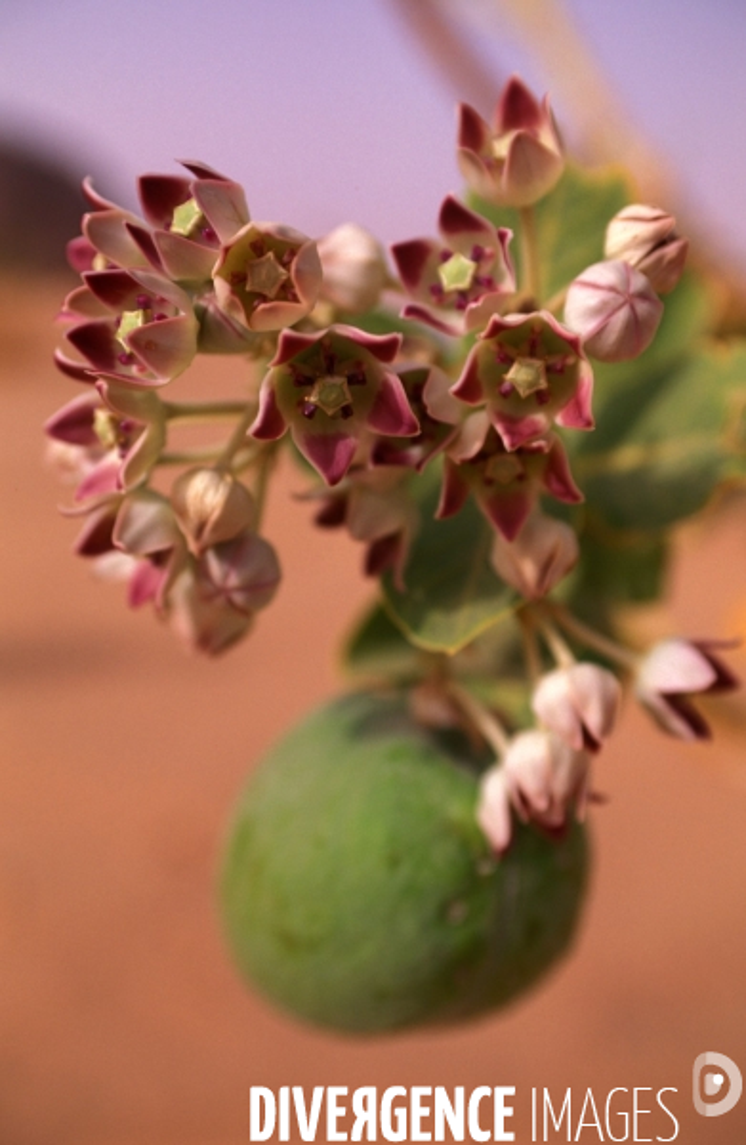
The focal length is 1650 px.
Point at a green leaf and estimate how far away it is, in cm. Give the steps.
Pixel: (447, 579)
Edges: (437, 466), (447, 651)
Size in pixels = √((447 - 437)² + (651 - 466)²) = 185 px
Real size ≈ 3.1 cm
Depth = focal length · real size / size in pixels = 1650 · 3.1 / 185 = 27.6 cm
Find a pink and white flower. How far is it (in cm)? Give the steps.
Pixel: (332, 395)
Edges: (256, 416), (397, 376)
Size in pixels = √((397 - 256)² + (416 - 376)²) = 147 px
Real size ≈ 2.0 cm
Depth = focal length · real size / size in pixels = 1650 · 2.0 / 147 = 22.4 cm
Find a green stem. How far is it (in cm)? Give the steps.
Pixel: (531, 252)
Edges: (525, 207), (537, 302)
Size in pixels = √((537 - 525)² + (302 - 207)²) = 96 px
Real size ≈ 1.5 cm
Depth = focal length · real size / size in pixels = 1650 · 1.5 / 96 = 25.8 cm
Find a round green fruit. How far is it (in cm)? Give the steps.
Pixel: (390, 878)
Edges: (245, 802), (554, 962)
Size in pixels = √((554 - 245)² + (962 - 802)²) = 348 px
Real size ≈ 6.3 cm
Depth = focal length · real size / size in pixels = 1650 · 6.3 / 348 = 29.9 cm
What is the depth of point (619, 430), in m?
0.301
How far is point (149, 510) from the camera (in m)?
0.243
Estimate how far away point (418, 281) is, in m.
0.250
